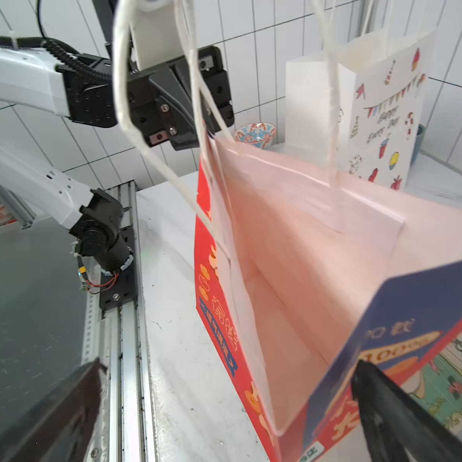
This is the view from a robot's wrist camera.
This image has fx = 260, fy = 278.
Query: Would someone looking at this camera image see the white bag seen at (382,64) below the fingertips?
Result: No.
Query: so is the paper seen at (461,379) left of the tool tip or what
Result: No.
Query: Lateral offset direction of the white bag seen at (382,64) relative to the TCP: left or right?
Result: Right.
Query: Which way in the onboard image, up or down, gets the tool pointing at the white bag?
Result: Up.
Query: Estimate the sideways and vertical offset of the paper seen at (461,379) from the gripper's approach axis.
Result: 0.283 m right, 0.202 m down.
